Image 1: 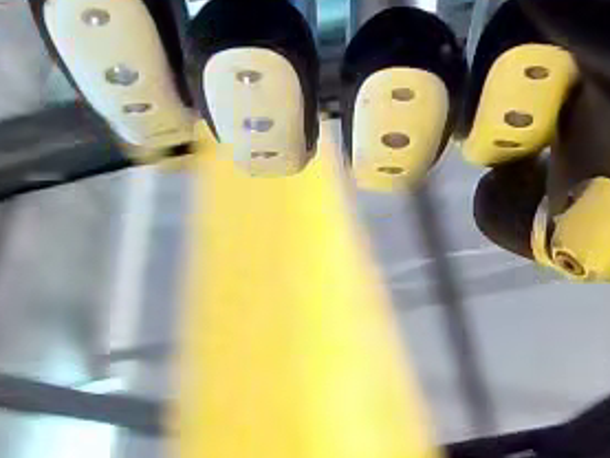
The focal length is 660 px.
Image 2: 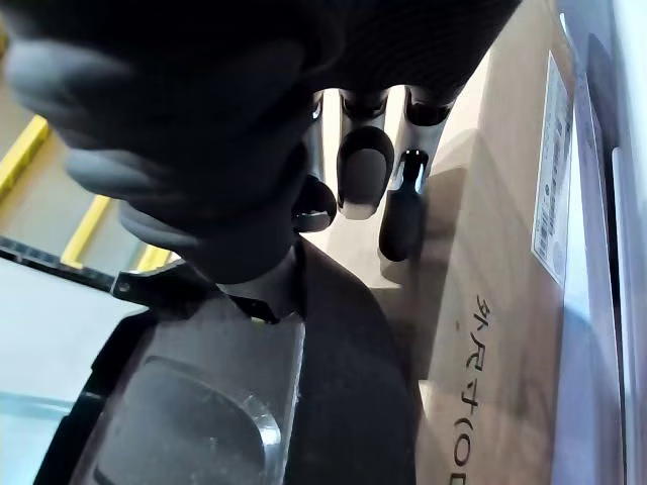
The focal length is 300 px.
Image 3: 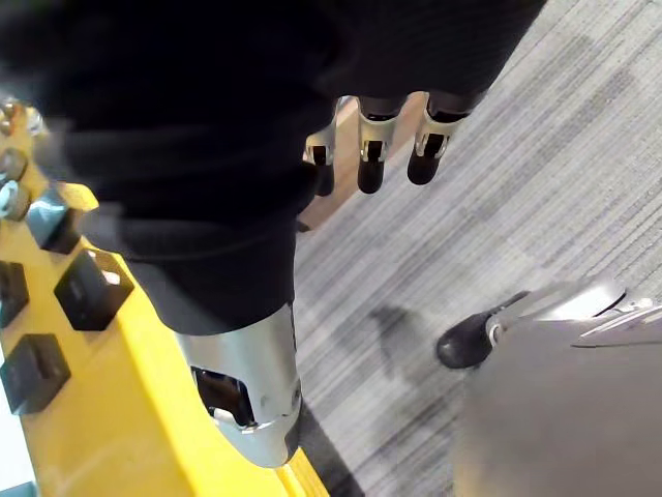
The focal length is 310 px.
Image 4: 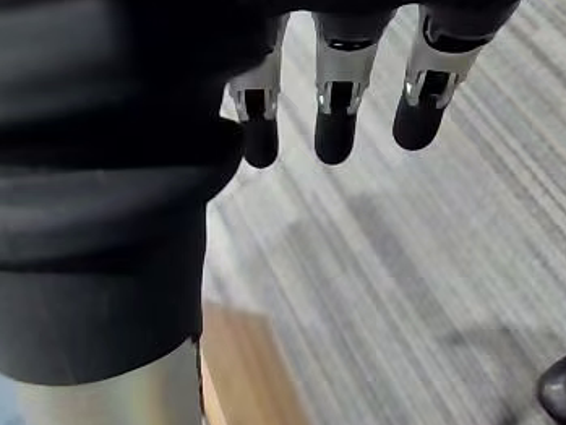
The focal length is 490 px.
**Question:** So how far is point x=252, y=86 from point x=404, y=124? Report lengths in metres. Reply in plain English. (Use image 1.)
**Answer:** Around 0.025 metres.

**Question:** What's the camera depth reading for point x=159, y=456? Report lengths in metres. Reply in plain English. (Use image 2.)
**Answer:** It's about 0.144 metres away.

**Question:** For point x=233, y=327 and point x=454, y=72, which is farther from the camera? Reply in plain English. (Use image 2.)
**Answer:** Point x=233, y=327 lies farther out.

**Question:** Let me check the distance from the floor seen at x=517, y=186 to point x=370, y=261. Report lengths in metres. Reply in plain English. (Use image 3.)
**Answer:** Best guess: 0.288 metres.

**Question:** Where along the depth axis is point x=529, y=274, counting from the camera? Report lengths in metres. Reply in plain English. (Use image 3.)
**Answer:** Looks like 0.522 metres.

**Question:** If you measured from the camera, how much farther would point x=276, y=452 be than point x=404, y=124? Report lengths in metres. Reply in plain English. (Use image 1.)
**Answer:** Something like 0.158 metres.

